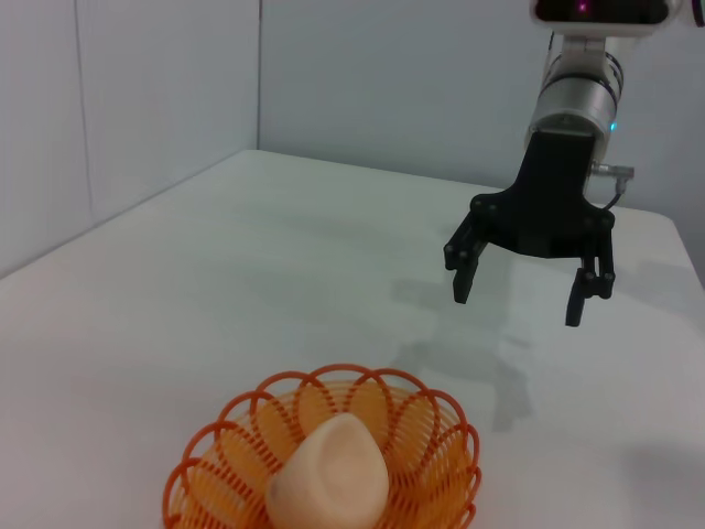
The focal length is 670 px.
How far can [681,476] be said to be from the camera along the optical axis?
1.367ft

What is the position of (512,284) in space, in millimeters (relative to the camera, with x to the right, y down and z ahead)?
(162, 17, 648)

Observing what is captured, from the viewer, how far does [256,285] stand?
0.594 metres

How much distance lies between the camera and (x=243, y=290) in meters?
0.583

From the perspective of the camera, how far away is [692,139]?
86.5 centimetres

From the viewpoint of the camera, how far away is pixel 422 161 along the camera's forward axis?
95.3 cm

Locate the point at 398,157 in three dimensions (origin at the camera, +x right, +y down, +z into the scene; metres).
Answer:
(0.076, -0.158, 0.958)

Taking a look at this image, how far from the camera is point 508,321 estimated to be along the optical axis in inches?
22.79

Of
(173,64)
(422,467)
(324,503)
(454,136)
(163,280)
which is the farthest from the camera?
(454,136)

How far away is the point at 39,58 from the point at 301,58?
0.443m

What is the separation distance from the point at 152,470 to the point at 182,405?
0.061 meters

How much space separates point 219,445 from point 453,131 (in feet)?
2.241

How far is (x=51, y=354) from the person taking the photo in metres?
0.471

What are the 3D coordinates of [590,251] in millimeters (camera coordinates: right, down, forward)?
(156, -10, 430)

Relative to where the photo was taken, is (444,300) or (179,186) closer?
(444,300)

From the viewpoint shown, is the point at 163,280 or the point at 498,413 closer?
the point at 498,413

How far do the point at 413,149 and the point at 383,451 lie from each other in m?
0.631

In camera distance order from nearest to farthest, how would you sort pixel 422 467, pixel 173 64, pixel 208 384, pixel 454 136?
pixel 422 467 → pixel 208 384 → pixel 173 64 → pixel 454 136

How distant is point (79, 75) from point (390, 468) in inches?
17.76

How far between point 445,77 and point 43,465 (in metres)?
0.706

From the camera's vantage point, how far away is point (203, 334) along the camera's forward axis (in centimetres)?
51.3

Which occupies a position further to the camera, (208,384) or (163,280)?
(163,280)

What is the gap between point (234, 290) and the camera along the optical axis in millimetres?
581
